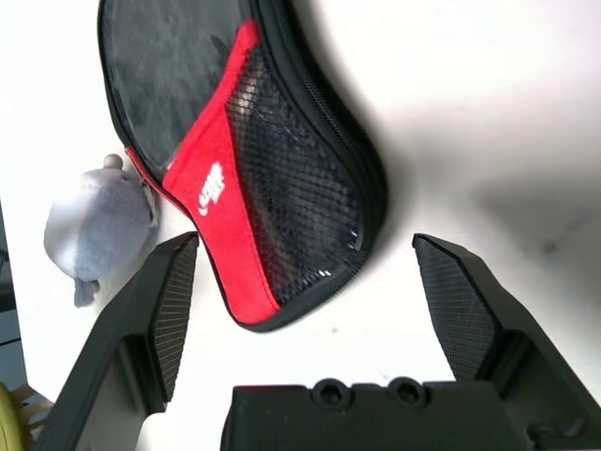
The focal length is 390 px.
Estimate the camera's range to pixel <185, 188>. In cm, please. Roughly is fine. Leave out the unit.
25
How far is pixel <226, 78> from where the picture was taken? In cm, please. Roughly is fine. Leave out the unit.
20
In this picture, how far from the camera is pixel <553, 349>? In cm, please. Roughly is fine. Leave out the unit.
8
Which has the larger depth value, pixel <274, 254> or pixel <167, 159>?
pixel <167, 159>
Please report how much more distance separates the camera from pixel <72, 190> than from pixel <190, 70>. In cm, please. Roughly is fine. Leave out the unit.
5
